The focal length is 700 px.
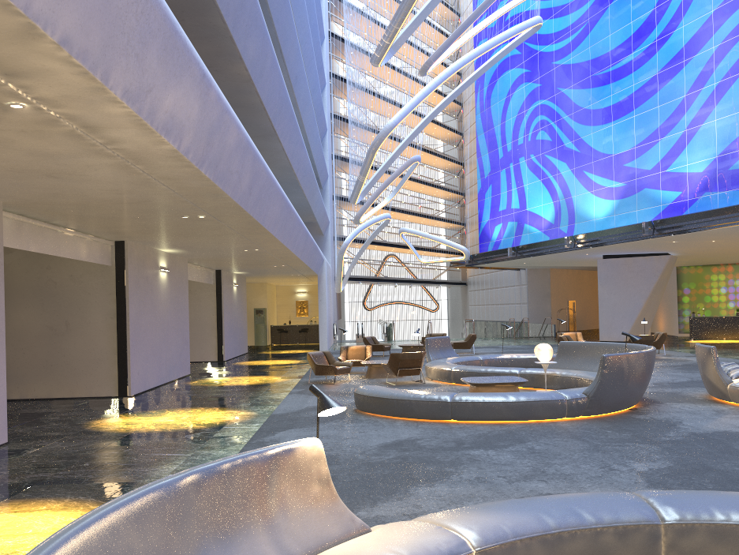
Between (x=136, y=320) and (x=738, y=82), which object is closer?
(x=136, y=320)

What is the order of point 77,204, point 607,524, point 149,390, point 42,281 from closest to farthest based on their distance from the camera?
1. point 607,524
2. point 77,204
3. point 42,281
4. point 149,390

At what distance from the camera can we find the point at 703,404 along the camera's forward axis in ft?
38.8

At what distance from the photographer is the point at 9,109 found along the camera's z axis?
5727 mm

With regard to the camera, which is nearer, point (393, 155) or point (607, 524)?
point (607, 524)

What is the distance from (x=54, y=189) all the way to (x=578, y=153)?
27048 millimetres

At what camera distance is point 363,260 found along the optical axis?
46923mm

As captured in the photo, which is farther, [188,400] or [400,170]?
[400,170]

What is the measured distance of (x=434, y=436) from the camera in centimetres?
948

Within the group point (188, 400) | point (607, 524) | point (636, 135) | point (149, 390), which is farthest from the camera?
point (636, 135)

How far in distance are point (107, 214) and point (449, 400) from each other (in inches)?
249

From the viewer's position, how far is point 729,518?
4.40 metres

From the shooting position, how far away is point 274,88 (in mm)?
14637

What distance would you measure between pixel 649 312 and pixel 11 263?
27.2 metres

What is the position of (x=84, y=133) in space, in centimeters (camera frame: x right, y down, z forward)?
(-264, -133, 657)

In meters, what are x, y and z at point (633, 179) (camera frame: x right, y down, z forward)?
(10.75, -3.97, 28.55)

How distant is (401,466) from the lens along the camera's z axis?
7717 mm

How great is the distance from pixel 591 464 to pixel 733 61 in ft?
69.3

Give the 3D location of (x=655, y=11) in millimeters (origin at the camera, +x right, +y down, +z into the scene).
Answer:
(11075, -10268, 27394)

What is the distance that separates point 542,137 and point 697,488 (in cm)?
3043

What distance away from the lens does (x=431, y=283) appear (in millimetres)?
54842

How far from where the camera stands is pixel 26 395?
15290mm

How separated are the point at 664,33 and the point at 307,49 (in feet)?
44.5
